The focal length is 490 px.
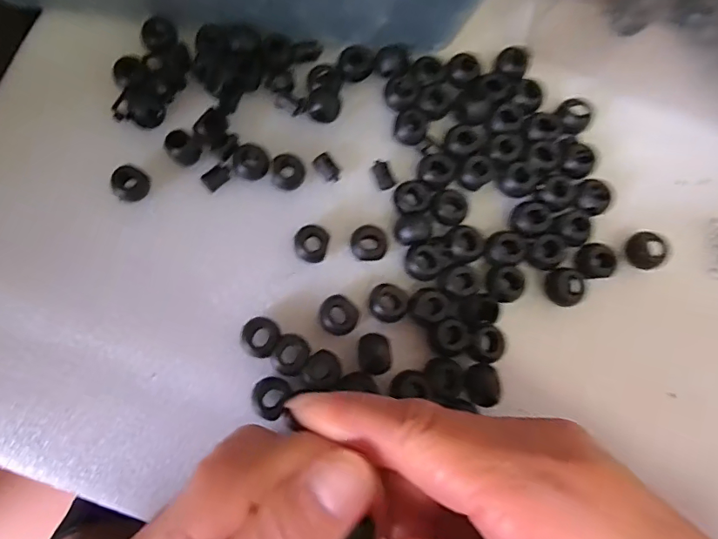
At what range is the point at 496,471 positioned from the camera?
0.132m

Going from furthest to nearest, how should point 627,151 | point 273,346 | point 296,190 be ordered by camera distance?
point 627,151, point 296,190, point 273,346

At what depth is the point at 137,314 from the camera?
234 millimetres

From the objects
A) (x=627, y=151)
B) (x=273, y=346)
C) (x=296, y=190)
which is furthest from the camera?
(x=627, y=151)

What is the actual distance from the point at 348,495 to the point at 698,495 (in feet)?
0.654

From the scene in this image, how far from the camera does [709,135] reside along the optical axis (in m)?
0.297

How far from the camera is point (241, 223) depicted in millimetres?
246

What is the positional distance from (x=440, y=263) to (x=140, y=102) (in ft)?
0.592

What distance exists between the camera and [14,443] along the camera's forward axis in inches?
8.45

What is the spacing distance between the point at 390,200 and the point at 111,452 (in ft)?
0.601

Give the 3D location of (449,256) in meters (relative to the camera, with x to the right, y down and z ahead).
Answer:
(0.042, -0.007, 0.250)

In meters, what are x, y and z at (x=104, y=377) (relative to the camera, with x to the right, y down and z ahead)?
(-0.126, 0.053, 0.226)

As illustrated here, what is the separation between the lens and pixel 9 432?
0.705ft

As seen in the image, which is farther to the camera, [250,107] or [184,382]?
[250,107]

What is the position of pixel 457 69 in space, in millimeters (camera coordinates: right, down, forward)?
(51, -110, 271)

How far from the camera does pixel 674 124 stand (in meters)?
0.297

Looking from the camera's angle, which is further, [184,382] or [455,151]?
[455,151]

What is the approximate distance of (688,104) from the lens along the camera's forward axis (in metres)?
0.298

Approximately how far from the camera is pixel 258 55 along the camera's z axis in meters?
0.260

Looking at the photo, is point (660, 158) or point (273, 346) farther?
point (660, 158)

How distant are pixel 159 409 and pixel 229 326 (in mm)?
50

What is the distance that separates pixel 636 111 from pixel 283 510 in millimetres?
282
